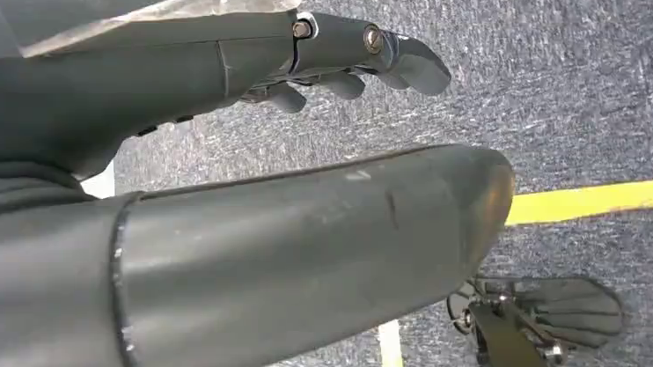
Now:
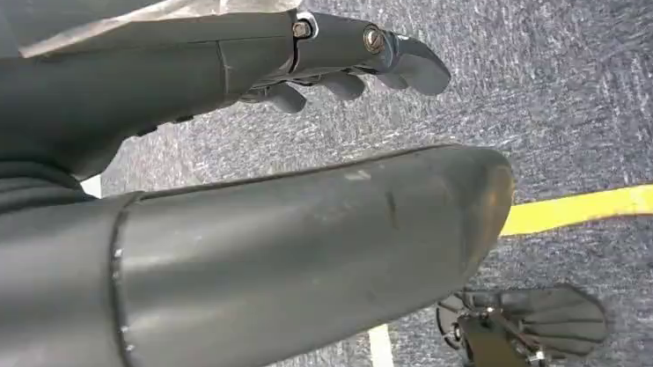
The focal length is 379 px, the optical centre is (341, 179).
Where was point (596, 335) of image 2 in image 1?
[610, 328]
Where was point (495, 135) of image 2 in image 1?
[517, 119]
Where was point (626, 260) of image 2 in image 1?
[648, 254]
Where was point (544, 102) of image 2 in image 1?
[573, 86]
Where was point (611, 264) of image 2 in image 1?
[632, 258]
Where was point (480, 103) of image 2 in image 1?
[503, 85]
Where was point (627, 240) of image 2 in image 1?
[650, 234]
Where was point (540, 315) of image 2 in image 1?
[554, 305]
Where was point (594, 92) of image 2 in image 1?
[628, 78]
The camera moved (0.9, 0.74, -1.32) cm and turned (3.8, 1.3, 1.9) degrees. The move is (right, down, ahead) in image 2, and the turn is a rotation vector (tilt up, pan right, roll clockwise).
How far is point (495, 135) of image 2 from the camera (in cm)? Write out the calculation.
Same point in image 1: (517, 119)
Lens distortion: small
With the camera's turn undone = (517, 119) rotated by (-3.8, -1.3, -1.9) degrees = (504, 139)
Parallax in x = 504 - 495 = 9 px, too small to triangulate
Depth ≈ 55.5 cm
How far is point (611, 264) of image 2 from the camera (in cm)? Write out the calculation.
Same point in image 1: (632, 258)
Lens distortion: small
With the camera's turn undone = (632, 258) rotated by (-3.8, -1.3, -1.9) degrees = (626, 273)
Parallax in x = 626 - 611 = 15 px
Pixels from centre = 626 - 341 = 285 px
Depth = (focal length * move right - pixels from centre * move ahead) / parallax = (379 * 0.9 - 285 * (-1.32)) / 15 = (341.1 - (-376.2)) / 15 = 717.3 / 15 = 47.8 cm
